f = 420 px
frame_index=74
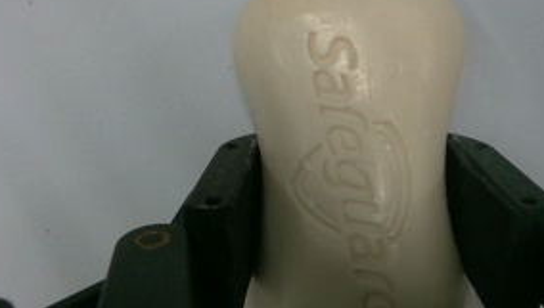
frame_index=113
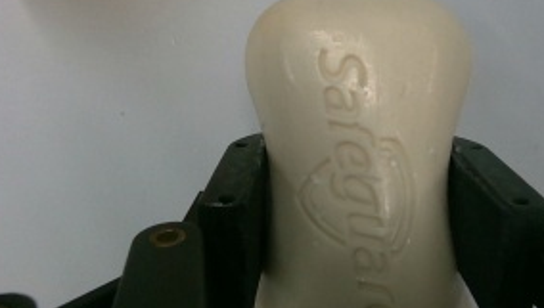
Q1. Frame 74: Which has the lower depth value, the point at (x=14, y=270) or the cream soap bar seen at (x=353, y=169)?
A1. cream soap bar seen at (x=353, y=169)

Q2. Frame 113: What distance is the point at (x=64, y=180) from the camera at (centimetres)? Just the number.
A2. 14.6

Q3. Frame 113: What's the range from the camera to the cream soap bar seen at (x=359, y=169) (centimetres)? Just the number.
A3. 7.9

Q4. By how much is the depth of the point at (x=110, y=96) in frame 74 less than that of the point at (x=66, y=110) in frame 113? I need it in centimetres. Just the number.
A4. 3.6

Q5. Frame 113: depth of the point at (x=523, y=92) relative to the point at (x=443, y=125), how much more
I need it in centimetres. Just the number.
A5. 4.3

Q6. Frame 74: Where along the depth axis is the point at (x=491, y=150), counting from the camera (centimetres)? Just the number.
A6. 8.1

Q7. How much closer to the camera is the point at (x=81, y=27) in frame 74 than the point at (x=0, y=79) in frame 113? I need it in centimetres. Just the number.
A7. 3.9

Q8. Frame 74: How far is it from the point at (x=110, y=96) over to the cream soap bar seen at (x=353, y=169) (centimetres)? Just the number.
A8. 6.8

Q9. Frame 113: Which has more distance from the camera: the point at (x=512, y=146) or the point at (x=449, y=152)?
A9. point at (x=512, y=146)

